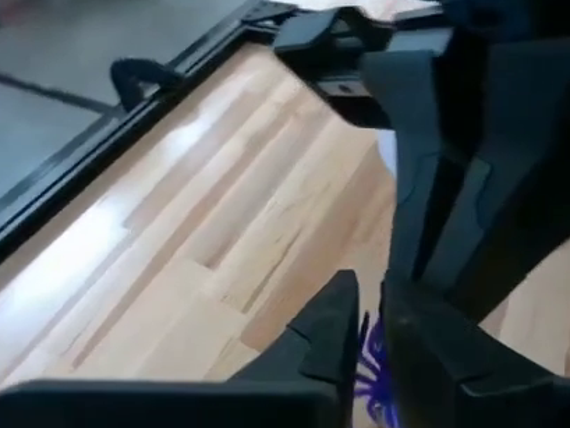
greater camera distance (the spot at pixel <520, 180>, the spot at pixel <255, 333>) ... The spot at pixel <255, 333>.
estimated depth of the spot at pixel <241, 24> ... 636mm.
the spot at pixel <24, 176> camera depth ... 2019mm.
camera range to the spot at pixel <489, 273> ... 104mm.
